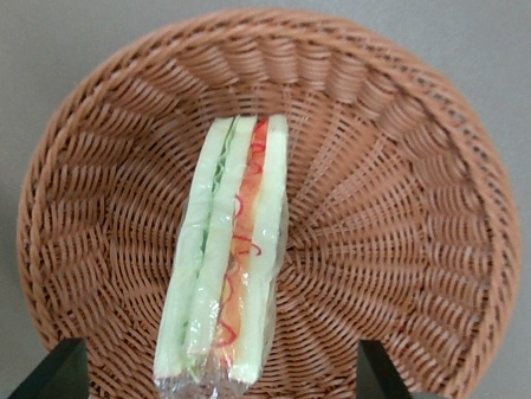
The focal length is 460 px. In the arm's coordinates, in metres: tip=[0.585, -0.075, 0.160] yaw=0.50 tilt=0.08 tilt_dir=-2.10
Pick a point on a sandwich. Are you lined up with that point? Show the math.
Sandwich: at (230, 250)
Where the gripper would land: (239, 290)
Gap right in the image ≈ -0.007 m
Gap up in the image ≈ 0.015 m
Image right, in the arm's axes = (cos(yaw), sin(yaw)) = (cos(0.50), sin(0.50)) = (0.878, 0.479)
Image up, in the arm's axes = (-sin(yaw), cos(yaw)) = (-0.479, 0.878)
Move = gap right · image right + gap up · image up = -0.007 · (0.878, 0.479) + 0.015 · (-0.479, 0.878) = (-0.013, 0.010) m
Goal = tip + move = (0.585, -0.075) + (-0.013, 0.010) = (0.572, -0.065) m
Length of the move = √((-0.013)² + 0.010²) = 0.016 m
Lined up (within 0.02 m)? 0.016 < 0.02, so yes
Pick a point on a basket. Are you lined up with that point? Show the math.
Basket: at (405, 242)
Where the gripper would land: (239, 290)
Gap right in the image ≈ 0.098 m
Gap up in the image ≈ -0.004 m
Image right, in the arm's axes = (cos(yaw), sin(yaw)) = (cos(0.50), sin(0.50)) = (0.878, 0.479)
Image up, in the arm's axes = (-sin(yaw), cos(yaw)) = (-0.479, 0.878)
Move = gap right · image right + gap up · image up = 0.098 · (0.878, 0.479) + (-0.004) · (-0.479, 0.878) = (0.088, 0.043) m
Goal = tip + move = (0.585, -0.075) + (0.088, 0.043) = (0.673, -0.032) m
Length of the move = √(0.088² + 0.043²) = 0.098 m
Lined up (within 0.02 m)? 0.098 ≥ 0.02, so no
